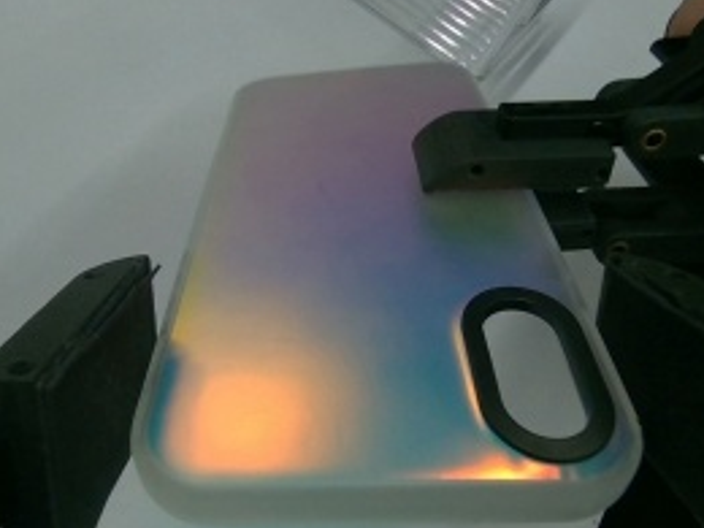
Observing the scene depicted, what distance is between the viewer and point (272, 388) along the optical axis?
0.272ft

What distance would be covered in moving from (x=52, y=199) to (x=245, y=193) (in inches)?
6.29

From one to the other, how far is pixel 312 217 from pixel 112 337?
0.143 ft

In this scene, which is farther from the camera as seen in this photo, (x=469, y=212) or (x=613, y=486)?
(x=469, y=212)

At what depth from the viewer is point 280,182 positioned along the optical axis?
11.9 cm

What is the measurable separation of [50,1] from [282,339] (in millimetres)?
282

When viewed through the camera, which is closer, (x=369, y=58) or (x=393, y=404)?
(x=393, y=404)

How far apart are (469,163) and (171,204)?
17.3 cm

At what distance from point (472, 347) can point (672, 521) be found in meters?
0.198

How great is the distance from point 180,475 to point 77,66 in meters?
0.255

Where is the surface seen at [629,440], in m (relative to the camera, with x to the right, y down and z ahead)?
(0.036, 0.023, 0.079)

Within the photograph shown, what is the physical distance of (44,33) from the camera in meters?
0.273

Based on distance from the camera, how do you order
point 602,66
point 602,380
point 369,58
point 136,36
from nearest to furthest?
point 602,380 < point 136,36 < point 369,58 < point 602,66

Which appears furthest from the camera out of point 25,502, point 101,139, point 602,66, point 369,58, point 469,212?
point 602,66

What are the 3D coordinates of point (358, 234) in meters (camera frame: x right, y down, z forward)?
(0.001, -0.005, 0.103)

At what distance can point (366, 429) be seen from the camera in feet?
0.260

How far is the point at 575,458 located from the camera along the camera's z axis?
3.01 inches

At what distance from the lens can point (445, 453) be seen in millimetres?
77

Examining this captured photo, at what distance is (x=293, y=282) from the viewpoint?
0.310ft

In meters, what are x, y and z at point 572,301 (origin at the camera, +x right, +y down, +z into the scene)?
(0.033, 0.006, 0.092)

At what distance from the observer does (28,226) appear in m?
0.228

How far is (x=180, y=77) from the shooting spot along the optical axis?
0.283 metres

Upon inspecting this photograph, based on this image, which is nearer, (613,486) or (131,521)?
(613,486)
